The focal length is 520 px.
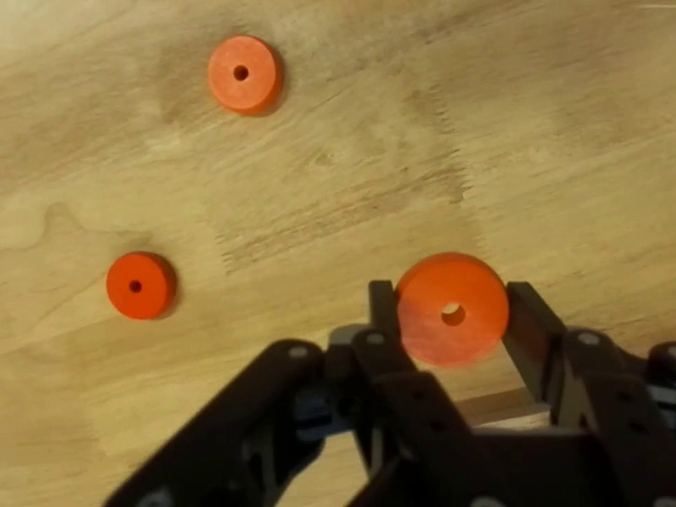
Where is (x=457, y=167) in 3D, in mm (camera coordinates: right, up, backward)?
(58, 42, -250)

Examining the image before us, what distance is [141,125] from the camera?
27.9 cm

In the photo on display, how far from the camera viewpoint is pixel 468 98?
0.245 meters

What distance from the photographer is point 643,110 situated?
23.1cm

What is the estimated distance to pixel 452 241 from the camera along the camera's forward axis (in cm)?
25.4

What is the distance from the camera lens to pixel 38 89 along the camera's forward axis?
28.8cm

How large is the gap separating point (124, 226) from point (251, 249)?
0.073 metres

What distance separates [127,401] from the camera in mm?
299

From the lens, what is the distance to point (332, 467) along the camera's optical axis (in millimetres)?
279

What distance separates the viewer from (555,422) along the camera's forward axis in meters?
0.123

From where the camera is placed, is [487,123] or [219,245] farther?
[219,245]

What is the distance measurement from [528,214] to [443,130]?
2.26 inches

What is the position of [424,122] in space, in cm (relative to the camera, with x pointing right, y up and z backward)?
(4.2, 6.4, -25.0)

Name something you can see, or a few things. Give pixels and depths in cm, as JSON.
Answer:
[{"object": "orange disc", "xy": [439, 338], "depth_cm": 16.1}]

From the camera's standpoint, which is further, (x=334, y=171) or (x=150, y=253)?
(x=150, y=253)

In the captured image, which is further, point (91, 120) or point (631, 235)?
point (91, 120)

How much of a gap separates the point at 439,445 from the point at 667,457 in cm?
3.4

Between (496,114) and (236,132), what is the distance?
5.14 inches
